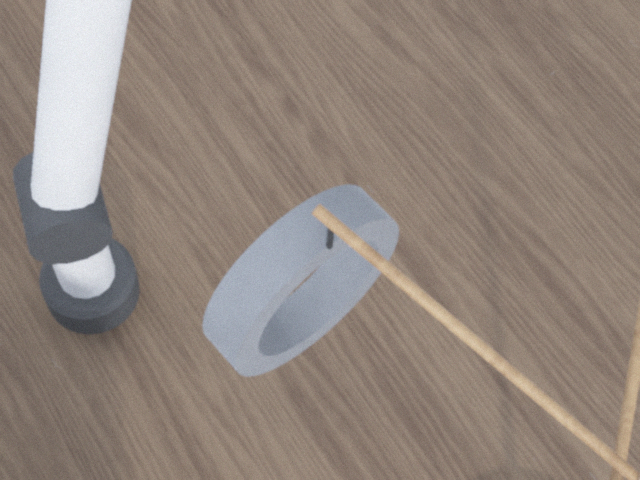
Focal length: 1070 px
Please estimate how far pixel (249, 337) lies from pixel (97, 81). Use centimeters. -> It comes to 16.8 cm.
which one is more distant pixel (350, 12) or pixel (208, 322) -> Pixel (350, 12) is the more distant one.
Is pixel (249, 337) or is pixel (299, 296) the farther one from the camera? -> Pixel (299, 296) is further.
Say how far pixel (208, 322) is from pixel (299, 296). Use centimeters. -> roughly 7.5 cm
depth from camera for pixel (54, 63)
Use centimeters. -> 54.1 cm, roughly.
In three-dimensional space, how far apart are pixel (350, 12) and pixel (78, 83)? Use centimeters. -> I get 42.5 cm.
